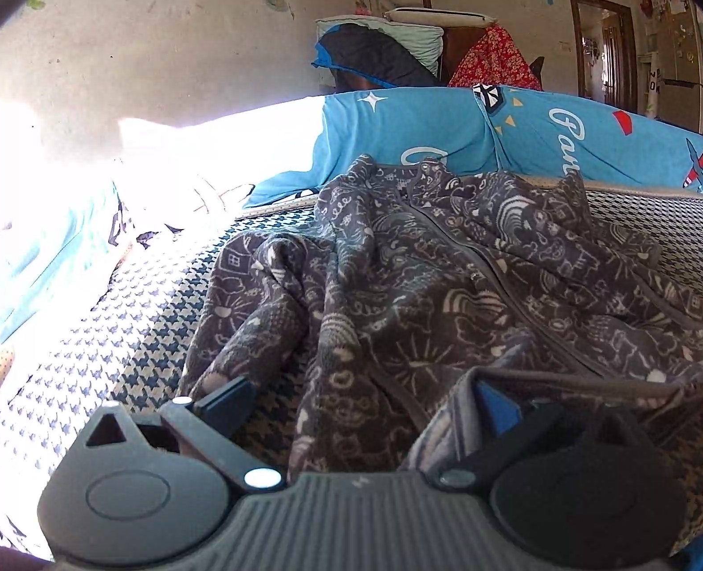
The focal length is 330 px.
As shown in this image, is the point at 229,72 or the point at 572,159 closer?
the point at 572,159

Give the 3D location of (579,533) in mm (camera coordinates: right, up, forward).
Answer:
(37, -40, 33)

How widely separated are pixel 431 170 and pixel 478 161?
115 millimetres

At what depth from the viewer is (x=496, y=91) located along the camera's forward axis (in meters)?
0.466

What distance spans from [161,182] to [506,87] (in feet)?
2.132

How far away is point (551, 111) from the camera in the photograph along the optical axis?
456 mm

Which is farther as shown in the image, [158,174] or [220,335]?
[158,174]

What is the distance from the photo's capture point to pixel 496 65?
1020mm

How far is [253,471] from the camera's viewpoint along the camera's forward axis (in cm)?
5.9

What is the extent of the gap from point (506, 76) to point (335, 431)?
1.426 m

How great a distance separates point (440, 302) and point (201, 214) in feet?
1.533

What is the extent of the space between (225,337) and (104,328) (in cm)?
17.4

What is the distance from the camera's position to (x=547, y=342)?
0.665 ft

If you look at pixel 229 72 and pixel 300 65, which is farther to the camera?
pixel 300 65

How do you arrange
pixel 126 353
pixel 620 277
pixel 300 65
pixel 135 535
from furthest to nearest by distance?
pixel 300 65 > pixel 126 353 > pixel 620 277 > pixel 135 535

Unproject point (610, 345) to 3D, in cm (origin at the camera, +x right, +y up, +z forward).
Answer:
(18.4, -4.0, 17.9)

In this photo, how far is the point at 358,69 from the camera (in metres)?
1.096

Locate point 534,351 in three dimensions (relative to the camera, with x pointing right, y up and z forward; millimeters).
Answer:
(122, -43, 193)

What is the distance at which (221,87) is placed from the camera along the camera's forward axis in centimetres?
90.5

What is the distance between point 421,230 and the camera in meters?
0.334

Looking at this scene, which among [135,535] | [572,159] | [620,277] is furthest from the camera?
[572,159]

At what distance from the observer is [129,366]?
0.244 m

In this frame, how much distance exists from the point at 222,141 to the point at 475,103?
434 mm
